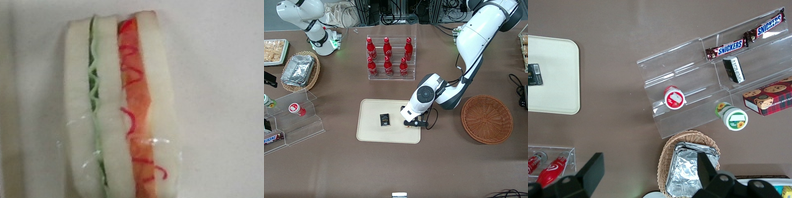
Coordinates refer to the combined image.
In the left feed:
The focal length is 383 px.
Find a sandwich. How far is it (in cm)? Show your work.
Location: (120, 144)
Endpoints: (65, 160), (178, 150)
Span in the image = sqrt((178 - 65)^2 + (160 - 150)^2) = 113 px
Real span: about 4.7 cm
Distance from the camera = focal length * real span / span in the image = 383 * 4.7 / 113 = 15.9 cm
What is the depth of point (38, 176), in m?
0.225
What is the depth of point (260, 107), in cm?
23.4
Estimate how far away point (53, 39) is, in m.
0.209
